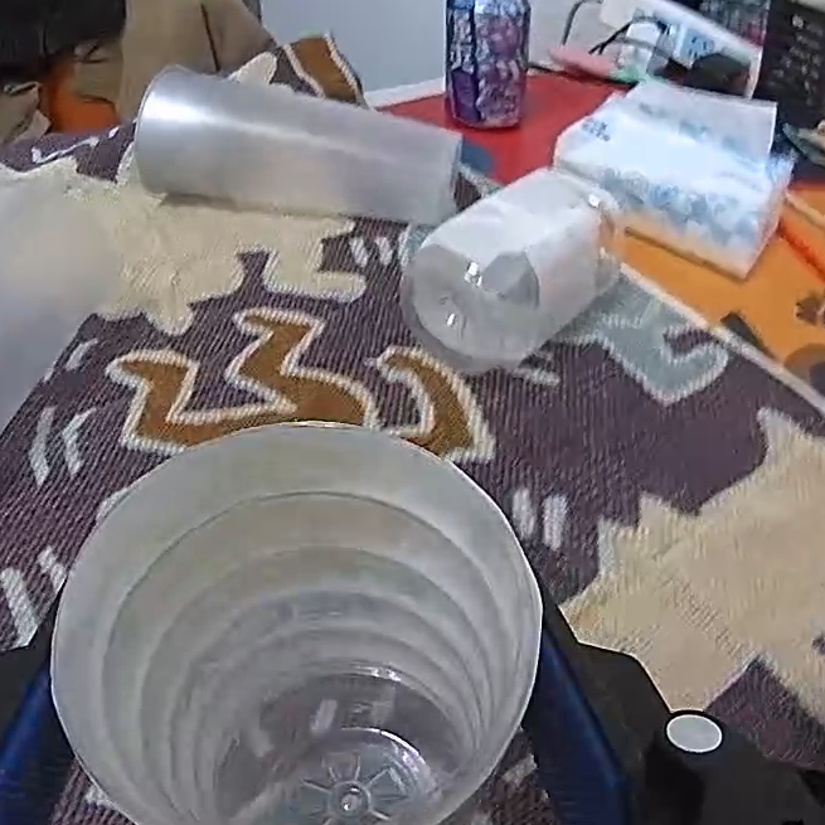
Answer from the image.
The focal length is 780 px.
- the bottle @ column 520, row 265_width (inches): 2.8
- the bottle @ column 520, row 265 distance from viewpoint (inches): 12.4
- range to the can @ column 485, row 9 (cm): 50.7
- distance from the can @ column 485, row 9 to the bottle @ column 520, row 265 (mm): 298
